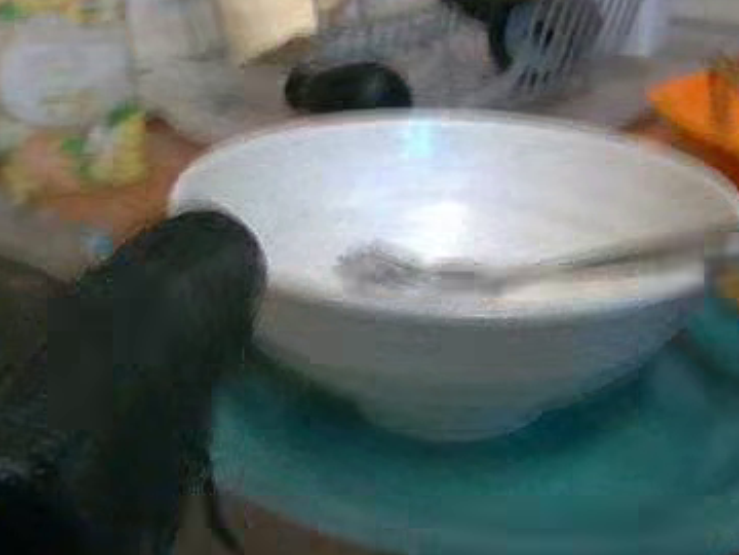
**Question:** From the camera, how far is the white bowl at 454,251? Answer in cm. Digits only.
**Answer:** 30.8

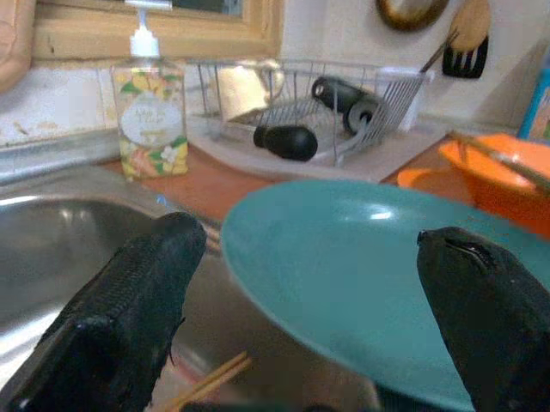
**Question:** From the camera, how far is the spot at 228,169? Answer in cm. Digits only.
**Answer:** 44.4

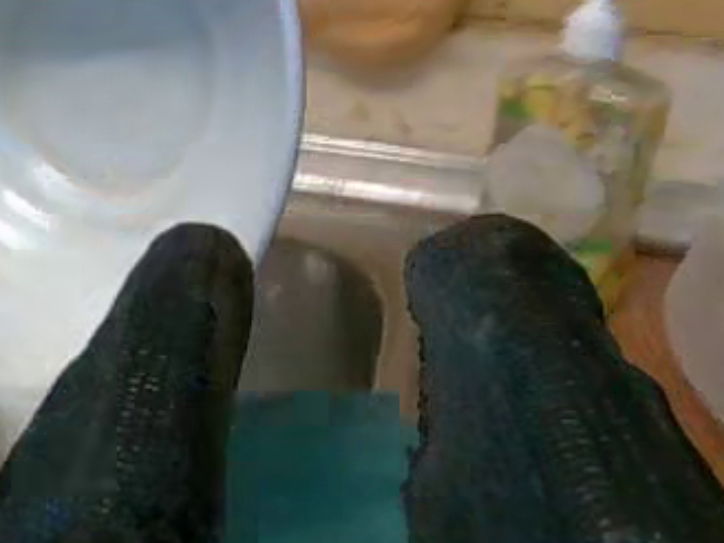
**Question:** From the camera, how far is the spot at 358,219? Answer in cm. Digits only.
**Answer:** 54.5

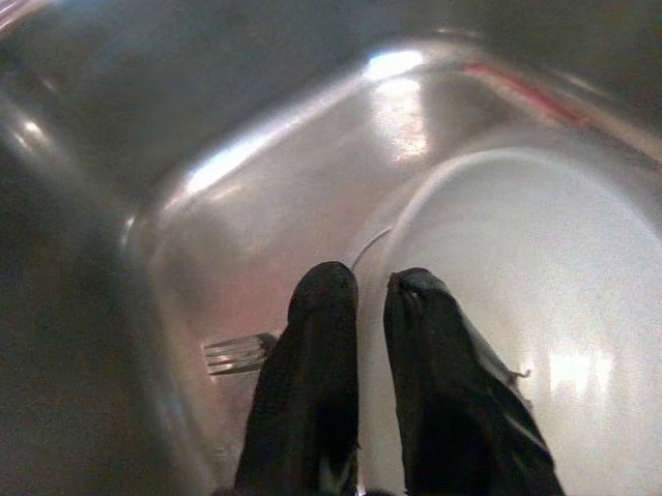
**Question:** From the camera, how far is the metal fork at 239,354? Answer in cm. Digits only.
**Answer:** 25.3

